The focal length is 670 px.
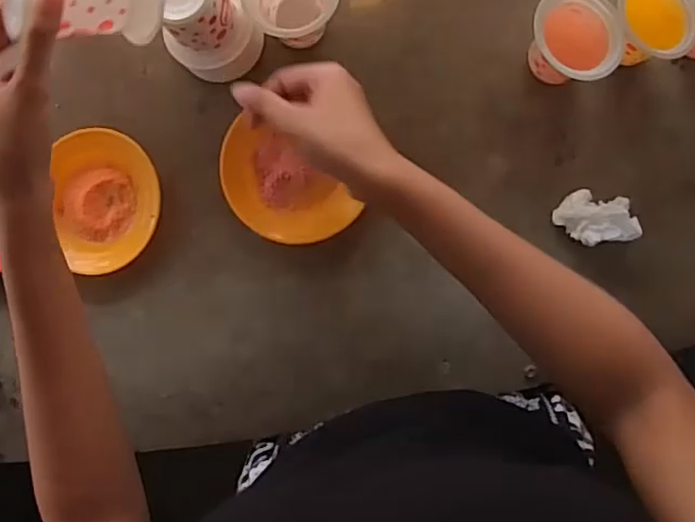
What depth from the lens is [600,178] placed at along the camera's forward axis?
539 mm

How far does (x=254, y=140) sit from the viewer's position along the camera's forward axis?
1.751ft

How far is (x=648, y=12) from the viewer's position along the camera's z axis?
458 millimetres

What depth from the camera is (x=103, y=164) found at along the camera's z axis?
54.2 cm

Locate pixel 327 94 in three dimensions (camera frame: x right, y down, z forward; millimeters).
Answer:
(-13, -109, 430)

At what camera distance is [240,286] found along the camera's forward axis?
54.4 cm

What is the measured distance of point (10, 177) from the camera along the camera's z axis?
0.327 m

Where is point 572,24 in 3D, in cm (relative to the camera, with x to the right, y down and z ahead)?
(17.4, -17.5, 46.3)

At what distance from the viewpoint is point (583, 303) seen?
0.377 m

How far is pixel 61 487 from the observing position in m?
0.353

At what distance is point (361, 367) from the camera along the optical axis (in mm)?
543
